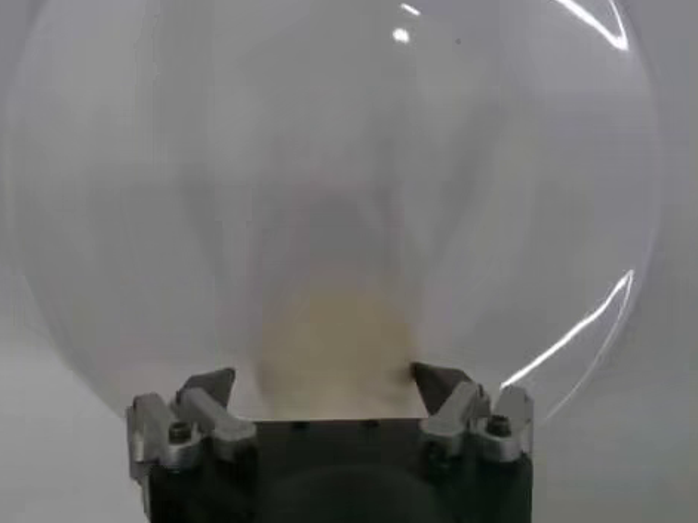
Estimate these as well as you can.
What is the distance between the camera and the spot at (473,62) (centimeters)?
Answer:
26.1 centimeters
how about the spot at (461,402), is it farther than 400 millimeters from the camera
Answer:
no
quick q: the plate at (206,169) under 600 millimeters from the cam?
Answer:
yes
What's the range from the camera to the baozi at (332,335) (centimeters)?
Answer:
25.6 centimeters
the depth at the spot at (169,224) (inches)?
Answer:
9.6 inches
